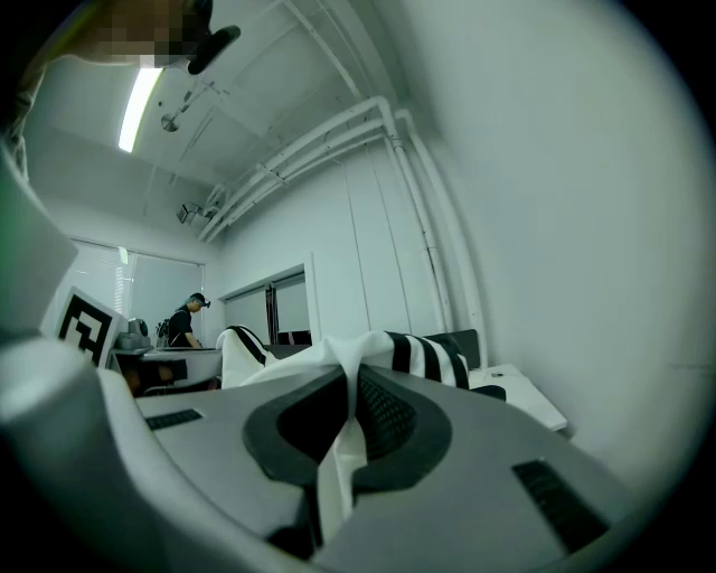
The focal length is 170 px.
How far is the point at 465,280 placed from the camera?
967 mm

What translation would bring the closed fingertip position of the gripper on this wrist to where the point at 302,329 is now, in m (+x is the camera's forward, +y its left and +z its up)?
(1.659, 0.607, -0.463)

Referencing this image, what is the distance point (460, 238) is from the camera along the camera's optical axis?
1.006m

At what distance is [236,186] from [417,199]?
2.614 m

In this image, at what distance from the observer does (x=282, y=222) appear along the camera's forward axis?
6.151ft

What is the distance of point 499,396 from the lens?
0.270m

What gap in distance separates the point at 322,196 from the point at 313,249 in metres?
0.584

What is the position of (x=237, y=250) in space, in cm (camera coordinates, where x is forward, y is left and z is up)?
(229.1, 188.8, 50.8)

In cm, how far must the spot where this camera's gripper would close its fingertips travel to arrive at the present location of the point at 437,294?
105.2

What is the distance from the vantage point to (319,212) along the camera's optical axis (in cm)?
163.5

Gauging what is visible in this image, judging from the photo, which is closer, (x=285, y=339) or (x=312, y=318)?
(x=312, y=318)

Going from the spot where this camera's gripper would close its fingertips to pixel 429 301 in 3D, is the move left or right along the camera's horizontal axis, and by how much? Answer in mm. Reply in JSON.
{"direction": "right", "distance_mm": 495}

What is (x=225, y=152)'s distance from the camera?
171.2cm

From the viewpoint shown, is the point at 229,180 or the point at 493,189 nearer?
the point at 493,189

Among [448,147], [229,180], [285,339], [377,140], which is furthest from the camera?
[229,180]

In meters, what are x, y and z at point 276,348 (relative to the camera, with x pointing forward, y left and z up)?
(1.561, 0.833, -0.673)

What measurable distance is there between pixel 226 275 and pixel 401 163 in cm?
291.5

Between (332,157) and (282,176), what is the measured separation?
1.967 feet

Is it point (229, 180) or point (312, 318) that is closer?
point (312, 318)

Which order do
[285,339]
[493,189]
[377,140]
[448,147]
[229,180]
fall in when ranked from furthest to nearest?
1. [229,180]
2. [285,339]
3. [377,140]
4. [448,147]
5. [493,189]

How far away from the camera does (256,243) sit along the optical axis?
2.060 meters

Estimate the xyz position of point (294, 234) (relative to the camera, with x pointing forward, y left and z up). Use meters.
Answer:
(1.743, 0.697, 0.526)

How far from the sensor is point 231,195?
6.272 feet

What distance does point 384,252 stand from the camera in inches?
51.01

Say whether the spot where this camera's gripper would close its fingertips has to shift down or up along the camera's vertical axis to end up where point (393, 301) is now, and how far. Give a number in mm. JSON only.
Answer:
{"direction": "down", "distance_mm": 87}

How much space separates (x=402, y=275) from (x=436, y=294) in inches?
11.61

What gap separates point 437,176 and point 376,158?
26.29 inches
